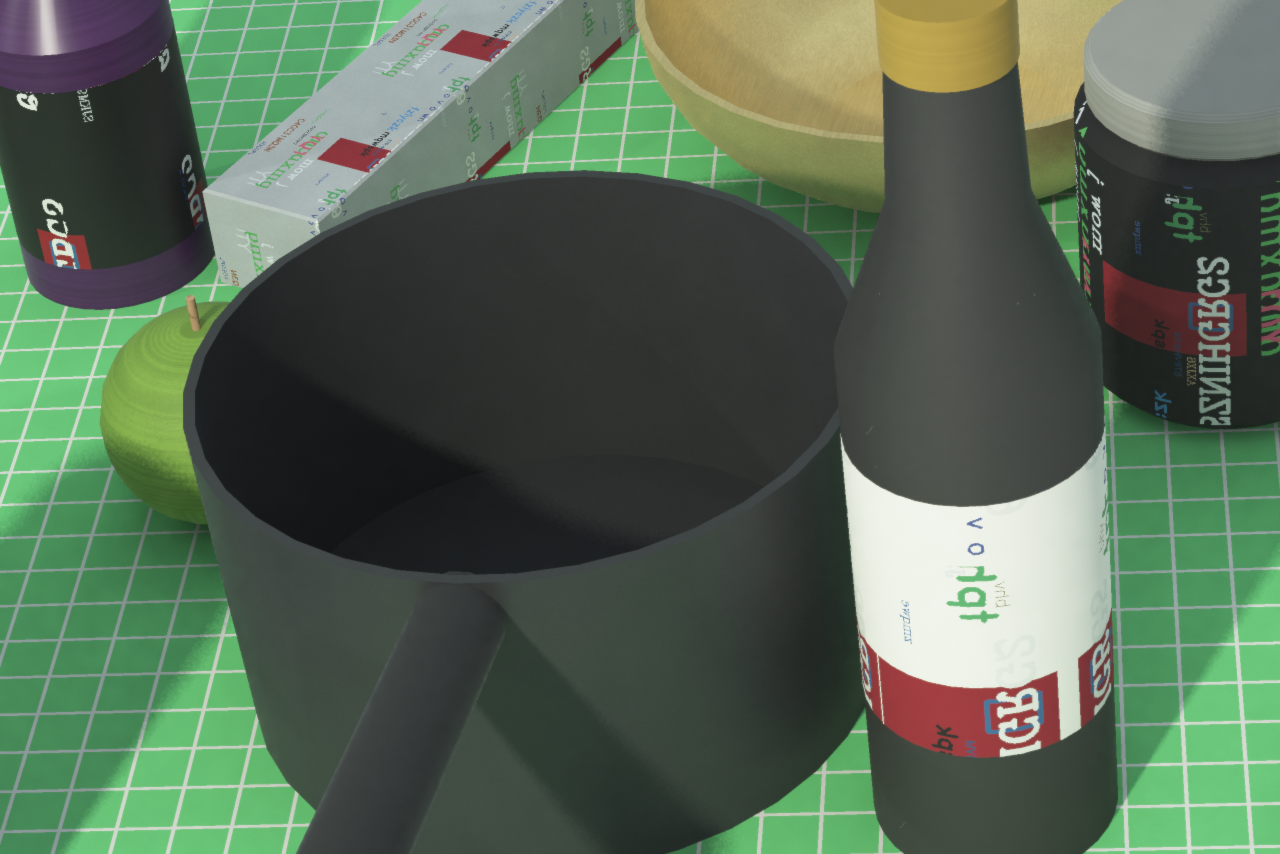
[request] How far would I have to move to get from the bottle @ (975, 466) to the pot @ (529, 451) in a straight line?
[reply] 24.2cm
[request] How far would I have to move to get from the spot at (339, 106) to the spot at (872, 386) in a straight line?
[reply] 36.1cm
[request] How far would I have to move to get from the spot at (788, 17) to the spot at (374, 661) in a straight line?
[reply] 37.7cm
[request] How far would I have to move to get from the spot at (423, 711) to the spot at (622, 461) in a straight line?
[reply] 23.6cm
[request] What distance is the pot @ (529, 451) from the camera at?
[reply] 104.5cm
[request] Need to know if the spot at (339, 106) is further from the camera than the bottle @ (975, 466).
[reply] Yep
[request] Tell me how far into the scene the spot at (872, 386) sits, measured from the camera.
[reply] 82.9cm
